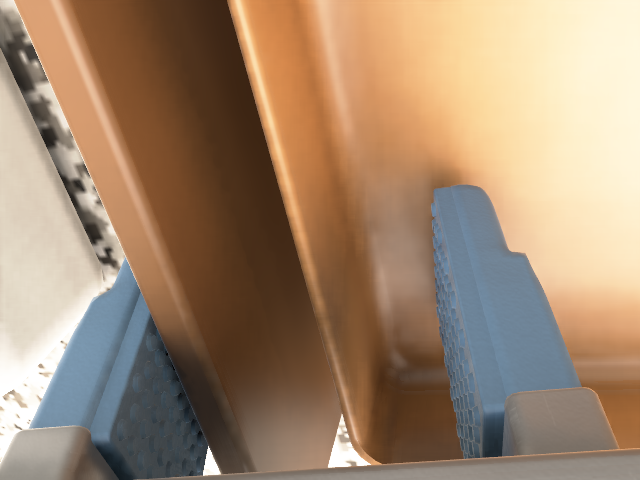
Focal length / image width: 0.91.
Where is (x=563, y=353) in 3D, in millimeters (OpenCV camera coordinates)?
(33, 16, 80)

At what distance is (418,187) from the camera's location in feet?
0.419

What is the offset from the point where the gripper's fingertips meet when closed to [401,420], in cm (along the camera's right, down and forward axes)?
(2.0, 3.7, 1.1)

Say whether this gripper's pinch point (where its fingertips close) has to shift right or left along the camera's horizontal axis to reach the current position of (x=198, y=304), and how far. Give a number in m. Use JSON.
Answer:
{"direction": "left", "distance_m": 0.020}

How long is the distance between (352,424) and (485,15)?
0.087 m

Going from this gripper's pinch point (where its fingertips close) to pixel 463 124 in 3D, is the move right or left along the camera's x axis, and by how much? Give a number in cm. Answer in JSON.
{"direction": "right", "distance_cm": 2.9}

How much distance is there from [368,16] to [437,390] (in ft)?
0.298

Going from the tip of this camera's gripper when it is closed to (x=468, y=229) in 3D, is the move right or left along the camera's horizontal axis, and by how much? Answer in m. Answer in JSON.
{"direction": "right", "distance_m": 0.026}

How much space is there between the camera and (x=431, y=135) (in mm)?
121

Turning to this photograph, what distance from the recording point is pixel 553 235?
126 mm

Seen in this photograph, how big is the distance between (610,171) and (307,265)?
0.208 feet

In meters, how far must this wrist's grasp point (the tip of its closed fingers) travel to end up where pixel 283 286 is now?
0.010

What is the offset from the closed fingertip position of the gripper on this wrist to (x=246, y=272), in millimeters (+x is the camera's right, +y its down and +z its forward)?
(-15, 0, -14)

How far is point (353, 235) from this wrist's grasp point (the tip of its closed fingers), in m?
0.011

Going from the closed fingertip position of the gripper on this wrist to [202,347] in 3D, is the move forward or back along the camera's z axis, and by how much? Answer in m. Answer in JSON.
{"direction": "back", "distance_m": 0.032}

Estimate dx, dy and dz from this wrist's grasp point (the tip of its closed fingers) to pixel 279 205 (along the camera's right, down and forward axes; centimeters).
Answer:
(-0.9, -1.5, 0.6)

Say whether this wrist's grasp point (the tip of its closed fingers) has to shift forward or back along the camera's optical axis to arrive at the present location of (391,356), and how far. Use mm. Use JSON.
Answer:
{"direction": "forward", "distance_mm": 21}

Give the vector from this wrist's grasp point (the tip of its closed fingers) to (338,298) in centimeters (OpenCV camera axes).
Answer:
(0.4, 0.5, -1.1)

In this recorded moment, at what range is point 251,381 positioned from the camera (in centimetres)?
11.5

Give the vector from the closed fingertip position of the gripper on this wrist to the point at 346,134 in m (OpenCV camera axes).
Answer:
(0.006, -0.029, -0.007)
